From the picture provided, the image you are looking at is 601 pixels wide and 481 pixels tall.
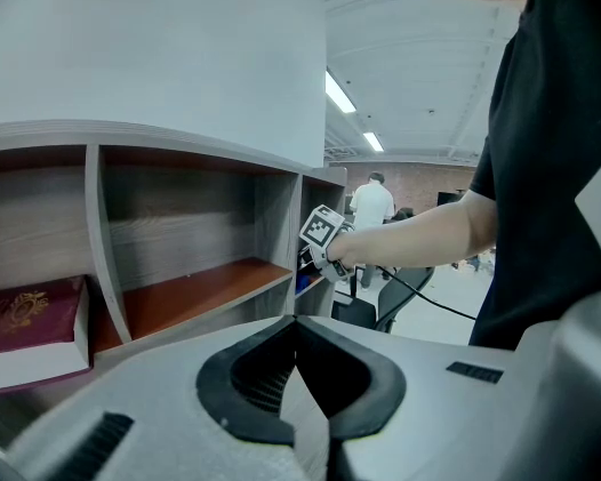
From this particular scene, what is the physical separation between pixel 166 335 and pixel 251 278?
0.595 ft

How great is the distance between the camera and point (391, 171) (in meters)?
4.22

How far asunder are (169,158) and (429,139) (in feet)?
16.20

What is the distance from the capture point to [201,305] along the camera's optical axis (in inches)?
9.00

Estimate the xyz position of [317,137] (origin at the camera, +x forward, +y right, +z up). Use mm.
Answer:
(592, 66, 392)

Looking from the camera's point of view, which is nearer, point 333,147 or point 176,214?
point 176,214

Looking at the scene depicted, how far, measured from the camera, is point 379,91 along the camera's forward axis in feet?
6.45

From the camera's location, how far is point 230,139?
317 mm

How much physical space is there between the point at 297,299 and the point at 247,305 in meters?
0.29

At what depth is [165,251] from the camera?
259 millimetres

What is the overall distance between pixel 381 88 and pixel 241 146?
9.367 feet

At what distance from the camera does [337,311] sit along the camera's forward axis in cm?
87.8

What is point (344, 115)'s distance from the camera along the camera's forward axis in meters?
2.73

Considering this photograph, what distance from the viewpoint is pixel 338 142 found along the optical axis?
409.8cm

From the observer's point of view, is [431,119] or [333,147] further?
[333,147]

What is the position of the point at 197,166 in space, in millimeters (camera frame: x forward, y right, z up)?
(242, -171, 122)

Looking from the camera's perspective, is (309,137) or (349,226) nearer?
(349,226)

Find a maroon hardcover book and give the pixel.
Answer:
(14, 325)
